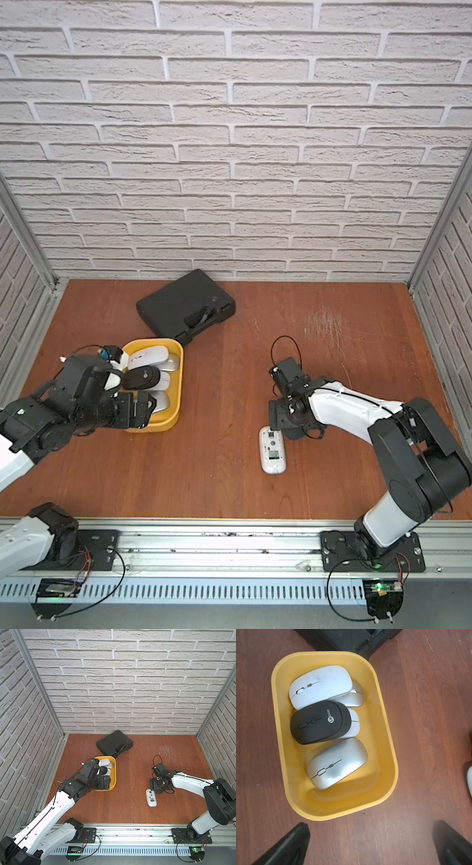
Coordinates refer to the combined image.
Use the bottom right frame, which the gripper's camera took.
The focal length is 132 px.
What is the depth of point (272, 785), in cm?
23.2
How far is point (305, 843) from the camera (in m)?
0.09
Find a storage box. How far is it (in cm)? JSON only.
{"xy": [387, 731], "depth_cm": 22.3}
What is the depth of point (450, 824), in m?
0.29
